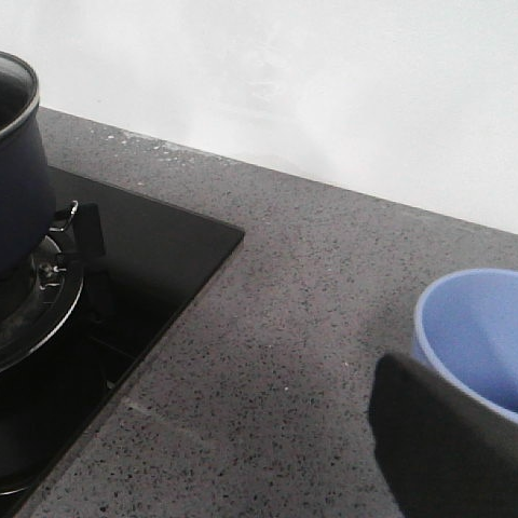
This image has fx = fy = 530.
To bring the black hob at (91, 367) into line with the stationary gripper, toward which side of the picture should it be moved?
right
Which direction, right or left, would a robot push the black hob at (91, 367) to get it to the blue cup at (472, 317)?
right
